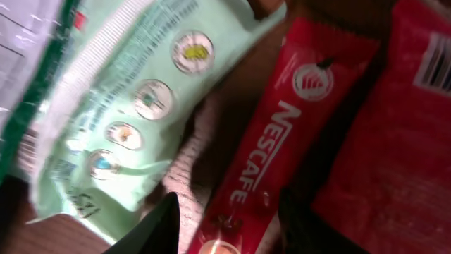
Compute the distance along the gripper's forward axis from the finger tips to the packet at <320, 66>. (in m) Close to 0.018 m.
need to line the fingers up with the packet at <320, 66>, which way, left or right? Right, I think.
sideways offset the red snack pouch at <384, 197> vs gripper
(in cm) Best guess: 5.5 cm to the right.
